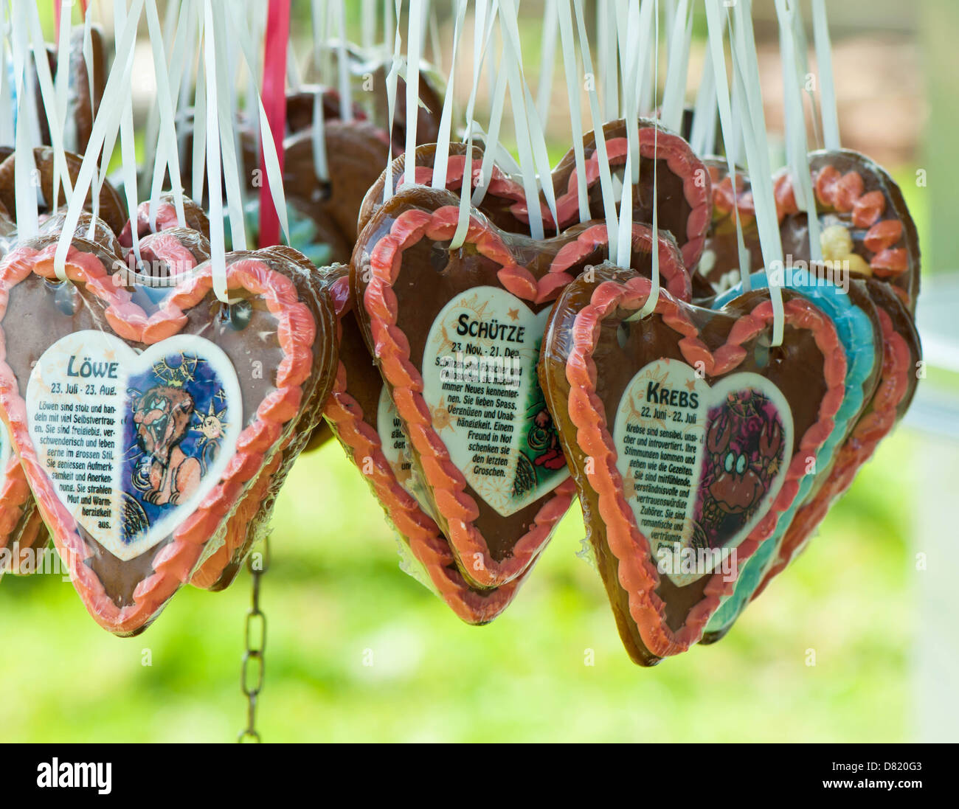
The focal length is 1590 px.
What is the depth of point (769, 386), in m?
0.576
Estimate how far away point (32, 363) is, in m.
0.529
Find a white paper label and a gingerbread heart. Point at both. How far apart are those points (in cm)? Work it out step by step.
White paper label: at (133, 431), depth ≈ 52.5 cm
Gingerbread heart: at (449, 357), depth ≈ 53.4 cm
Gap across the image ≈ 10.7 cm
Depth gap = 53.4 − 52.5 = 0.9 cm
Straight-line distance = √(gap across the image² + depth gap²) = √(10.7² + 0.9²) = 10.7 cm
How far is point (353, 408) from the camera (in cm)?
55.4
